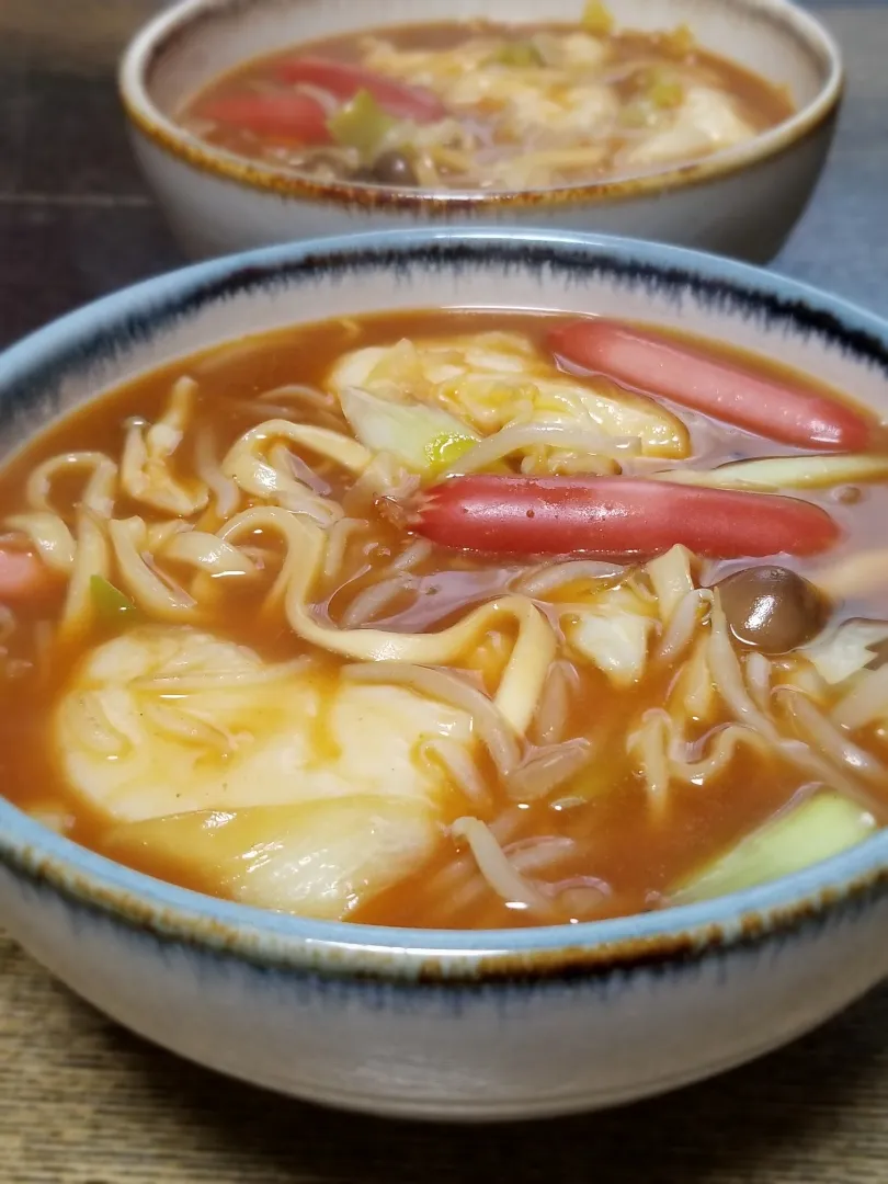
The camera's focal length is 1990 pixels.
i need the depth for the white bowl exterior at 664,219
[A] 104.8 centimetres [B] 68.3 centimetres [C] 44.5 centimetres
C
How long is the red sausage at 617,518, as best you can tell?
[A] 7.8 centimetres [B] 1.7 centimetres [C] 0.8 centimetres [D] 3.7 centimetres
A
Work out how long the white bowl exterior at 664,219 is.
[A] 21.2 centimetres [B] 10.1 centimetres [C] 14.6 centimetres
C
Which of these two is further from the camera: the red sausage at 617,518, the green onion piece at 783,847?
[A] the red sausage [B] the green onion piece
A
